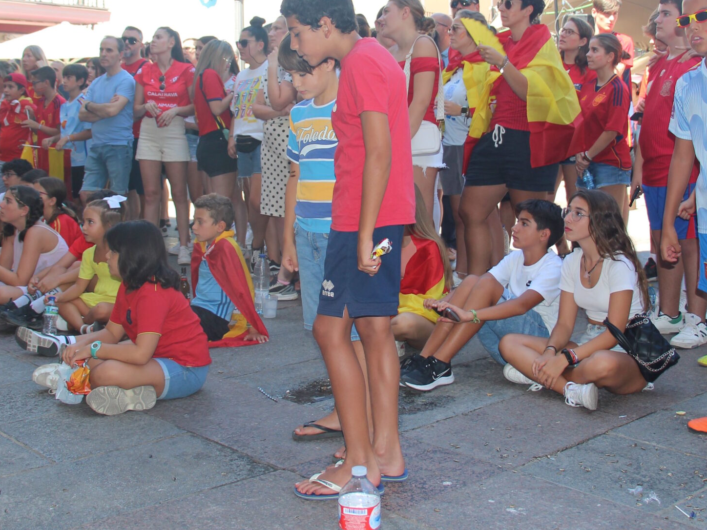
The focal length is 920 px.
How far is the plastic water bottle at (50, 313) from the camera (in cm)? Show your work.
Opposite edges: (51, 292), (50, 334)
True span ~ 26.3 cm
Span in pixels = sqrt((51 - 50)**2 + (334 - 292)**2) = 42 px
Distance = focal length * true span / span in pixels = 920 * 26.3 / 42 = 576.1 cm
